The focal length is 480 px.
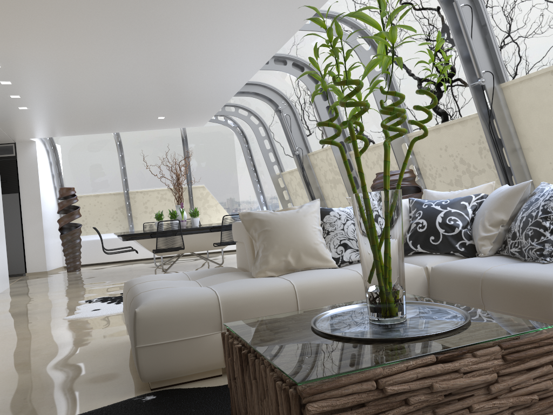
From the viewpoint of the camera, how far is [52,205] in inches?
438

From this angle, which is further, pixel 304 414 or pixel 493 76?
pixel 493 76

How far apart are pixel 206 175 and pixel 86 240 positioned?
10.7 ft

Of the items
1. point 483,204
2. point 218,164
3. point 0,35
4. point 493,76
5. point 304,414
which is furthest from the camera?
point 218,164

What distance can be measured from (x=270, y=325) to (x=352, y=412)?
0.70 m

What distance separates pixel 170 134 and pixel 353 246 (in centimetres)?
900

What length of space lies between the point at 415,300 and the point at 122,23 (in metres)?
4.03

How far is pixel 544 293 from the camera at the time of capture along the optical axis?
230 cm

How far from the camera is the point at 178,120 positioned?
9.66 m

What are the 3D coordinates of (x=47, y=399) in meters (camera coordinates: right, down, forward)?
(-1.24, 1.03, 2.59)

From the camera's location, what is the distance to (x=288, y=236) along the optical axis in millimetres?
3229

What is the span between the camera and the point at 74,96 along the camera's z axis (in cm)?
725

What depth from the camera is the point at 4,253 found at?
8.18 metres

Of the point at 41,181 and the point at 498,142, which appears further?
the point at 41,181

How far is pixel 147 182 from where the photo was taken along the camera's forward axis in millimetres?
11868

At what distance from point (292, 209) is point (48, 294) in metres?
5.03

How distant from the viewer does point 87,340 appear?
152 inches

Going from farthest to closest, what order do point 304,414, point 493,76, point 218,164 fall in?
point 218,164 → point 493,76 → point 304,414

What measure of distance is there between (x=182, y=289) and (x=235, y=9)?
3060 millimetres

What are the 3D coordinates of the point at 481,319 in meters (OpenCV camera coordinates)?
(0.77, 0.42, 1.80)

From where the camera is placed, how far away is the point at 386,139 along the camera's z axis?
1.86 m

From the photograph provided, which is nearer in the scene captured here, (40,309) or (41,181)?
(40,309)

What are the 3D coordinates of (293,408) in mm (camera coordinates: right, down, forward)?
(48, 560, 1338)
